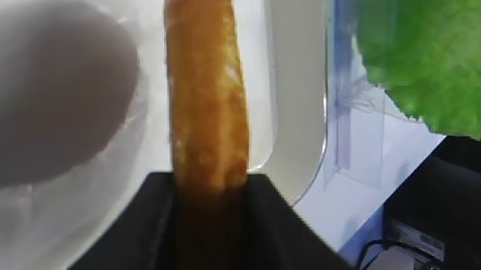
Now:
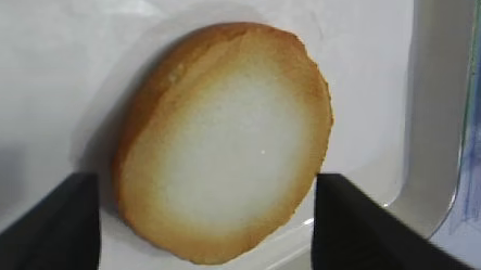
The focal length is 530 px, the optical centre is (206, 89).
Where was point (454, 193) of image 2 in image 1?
[324, 144]
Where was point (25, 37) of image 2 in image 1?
out of view
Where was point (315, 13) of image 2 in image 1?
out of view
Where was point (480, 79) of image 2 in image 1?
[336, 25]
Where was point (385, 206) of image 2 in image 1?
[259, 168]
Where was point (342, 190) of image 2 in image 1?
on the gripper
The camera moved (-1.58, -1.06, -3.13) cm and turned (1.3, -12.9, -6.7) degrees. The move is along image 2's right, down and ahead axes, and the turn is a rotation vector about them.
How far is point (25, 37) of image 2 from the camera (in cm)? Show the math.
Match in image 1: out of view, so can't triangulate
Depth by eye ≈ 16.7 cm
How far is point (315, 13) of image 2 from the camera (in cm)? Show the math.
Match in image 1: out of view, so can't triangulate
Depth by eye ≈ 22.3 cm
